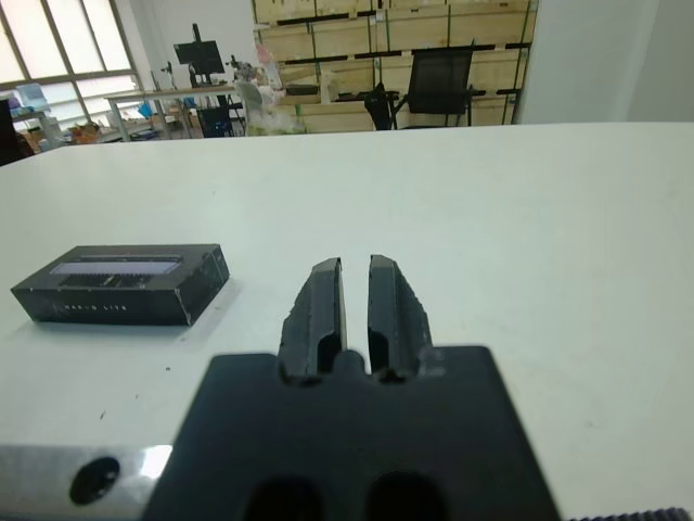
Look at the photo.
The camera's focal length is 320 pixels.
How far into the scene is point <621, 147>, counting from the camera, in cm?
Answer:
Point <621, 147> sits about 45.5 centimeters away.
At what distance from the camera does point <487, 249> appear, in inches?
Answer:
Around 9.5 inches.
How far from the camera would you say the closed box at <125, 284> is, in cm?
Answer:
It's about 18.6 centimeters away.
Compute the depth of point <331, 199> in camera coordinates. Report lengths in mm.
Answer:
I'd say 352 millimeters.
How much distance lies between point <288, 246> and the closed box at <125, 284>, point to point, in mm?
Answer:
115 millimeters
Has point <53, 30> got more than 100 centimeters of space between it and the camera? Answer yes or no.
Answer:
Yes
